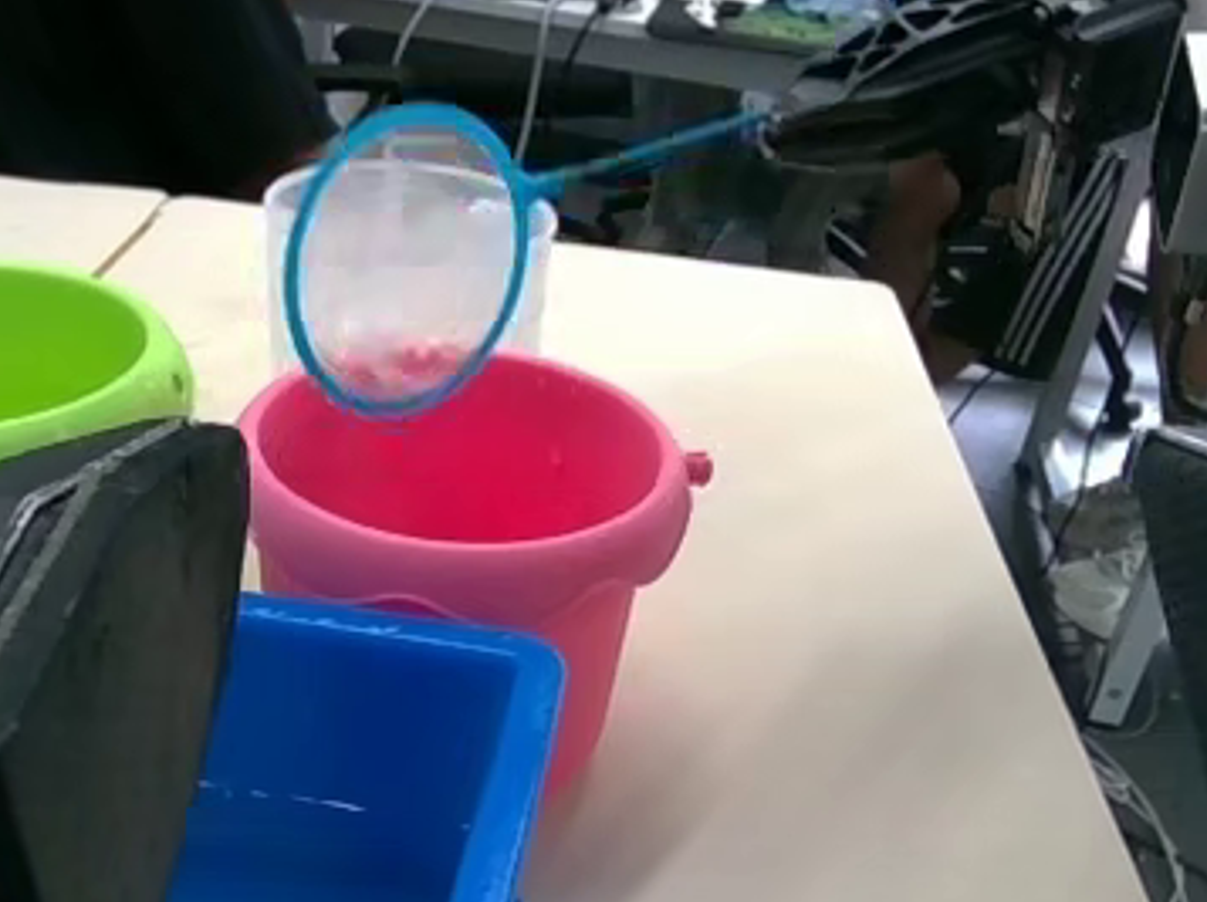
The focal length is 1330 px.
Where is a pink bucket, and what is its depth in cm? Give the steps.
Location: (525, 505)
Edge pixels: (289, 380), (626, 618)
Span in the image = √((626 − 289)² + (618 − 380)²) = 413 px
Actual span ≈ 10.2 cm
Depth = focal length × actual span ÷ span in the image = 1330 × 10.2 ÷ 413 = 32.8 cm
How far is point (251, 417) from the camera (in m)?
0.312
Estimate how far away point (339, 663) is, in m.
0.270
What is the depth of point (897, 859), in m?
0.334
